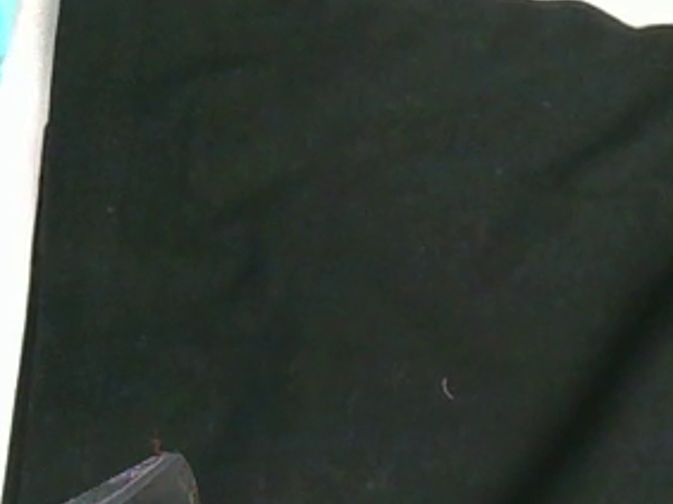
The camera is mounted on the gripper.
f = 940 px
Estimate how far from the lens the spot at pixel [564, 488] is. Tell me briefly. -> 11.9 inches from the camera.
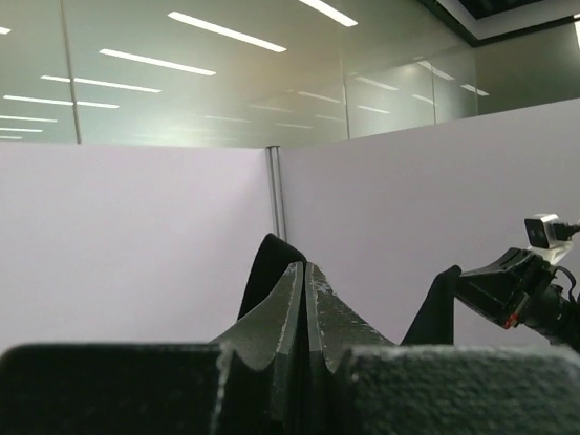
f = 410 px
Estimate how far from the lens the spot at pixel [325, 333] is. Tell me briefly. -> 3.2 inches from the camera.
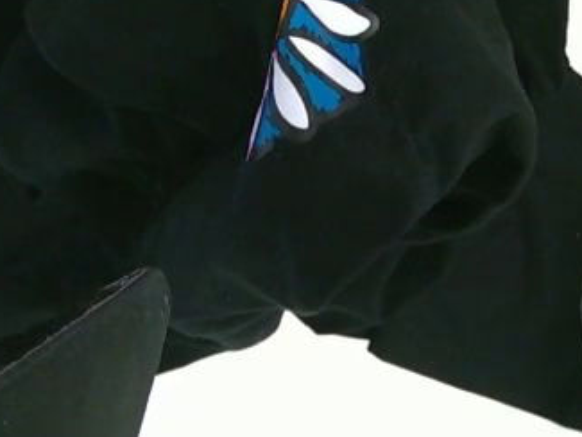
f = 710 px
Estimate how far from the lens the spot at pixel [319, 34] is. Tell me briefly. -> 6.9 inches from the camera.
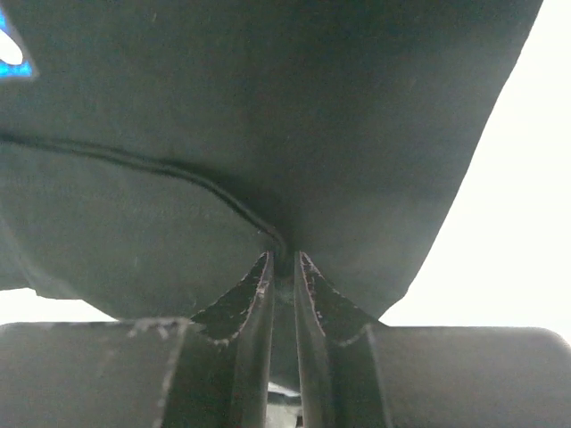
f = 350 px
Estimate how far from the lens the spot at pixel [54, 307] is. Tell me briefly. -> 10.0 inches from the camera.
